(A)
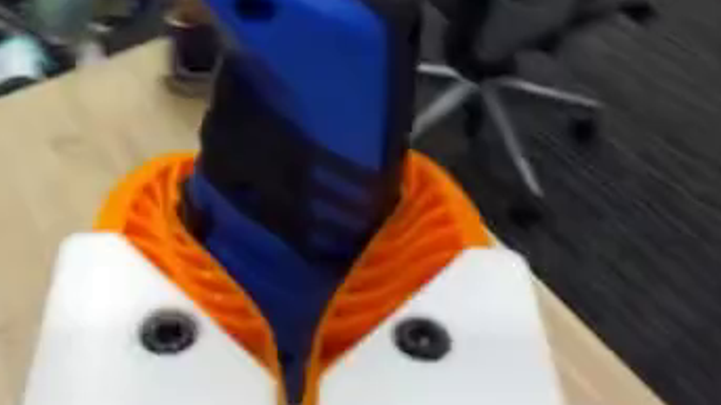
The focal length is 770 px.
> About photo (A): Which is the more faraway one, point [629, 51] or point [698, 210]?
Point [629, 51]
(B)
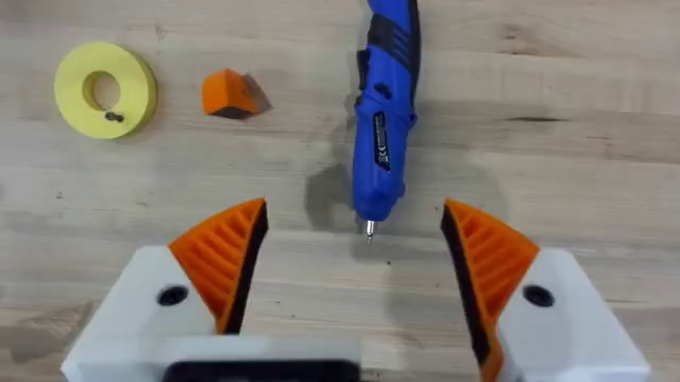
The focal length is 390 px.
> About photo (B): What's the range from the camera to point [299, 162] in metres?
0.38m
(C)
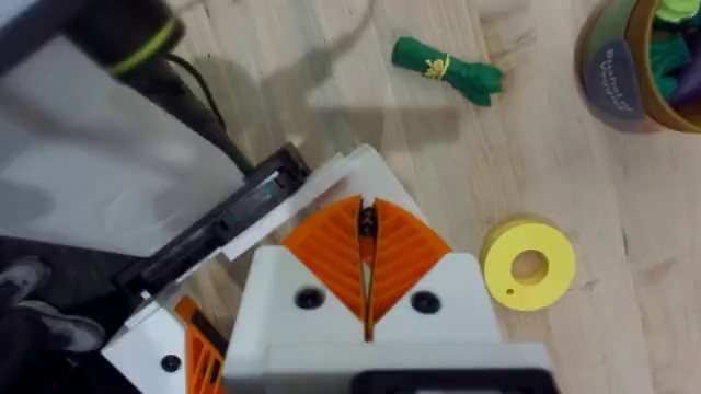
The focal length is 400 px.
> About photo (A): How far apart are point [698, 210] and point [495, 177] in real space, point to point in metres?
0.54m
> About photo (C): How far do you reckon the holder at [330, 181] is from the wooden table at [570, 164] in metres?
0.30m
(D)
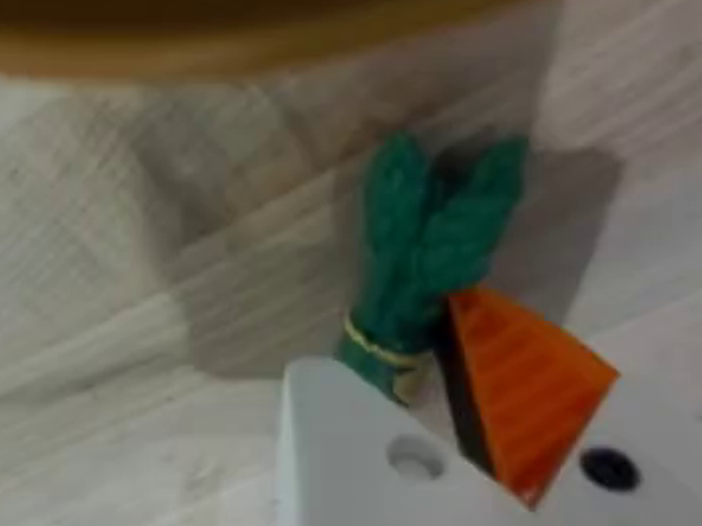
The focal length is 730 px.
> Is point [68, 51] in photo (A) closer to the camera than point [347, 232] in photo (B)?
No
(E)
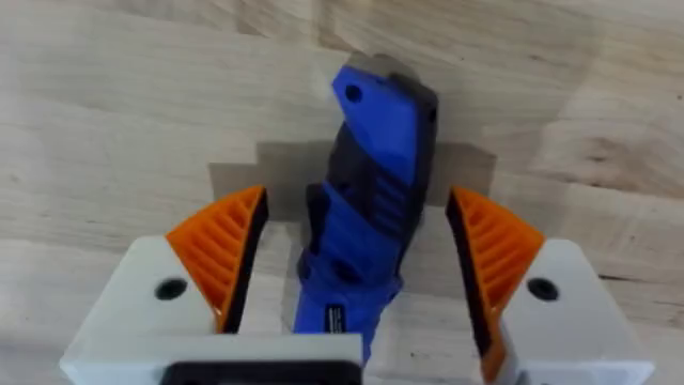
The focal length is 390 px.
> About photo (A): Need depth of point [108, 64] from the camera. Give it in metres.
1.07m
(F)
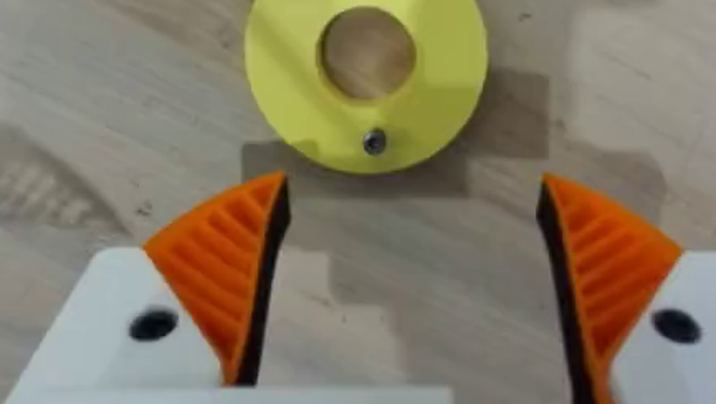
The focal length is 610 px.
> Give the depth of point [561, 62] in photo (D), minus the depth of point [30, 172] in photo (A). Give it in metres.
-0.74m
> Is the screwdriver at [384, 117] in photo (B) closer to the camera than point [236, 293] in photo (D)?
No
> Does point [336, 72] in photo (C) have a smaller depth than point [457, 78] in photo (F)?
No
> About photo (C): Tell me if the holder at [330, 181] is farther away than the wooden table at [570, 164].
No
